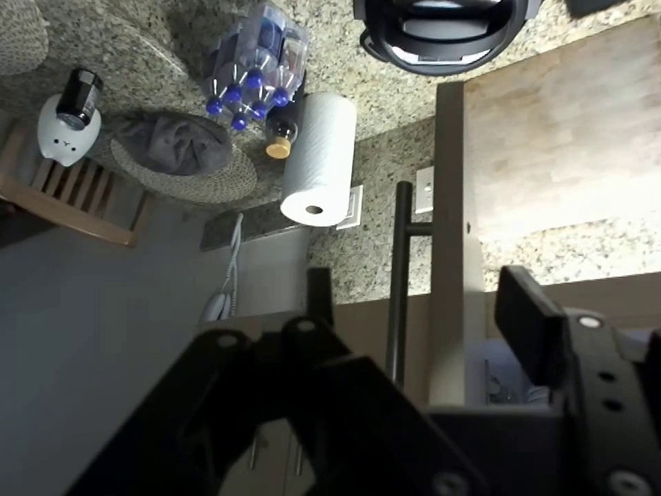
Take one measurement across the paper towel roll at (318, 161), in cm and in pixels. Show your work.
Actual size ≈ 30.3 cm
Edge pixels: (312, 225), (326, 93)
Size in pixels = √((326 - 312)² + (225 - 93)²) = 133 px
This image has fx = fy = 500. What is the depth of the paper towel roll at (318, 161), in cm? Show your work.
Depth = focal length × actual size / size in pixels = 500 × 30.3 / 133 = 113.9 cm
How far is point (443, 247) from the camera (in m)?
0.286
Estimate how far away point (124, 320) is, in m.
1.838
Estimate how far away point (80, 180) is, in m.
1.682
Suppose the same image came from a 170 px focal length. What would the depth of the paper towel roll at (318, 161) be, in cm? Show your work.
Depth = focal length × actual size / size in pixels = 170 × 30.3 / 133 = 38.7 cm
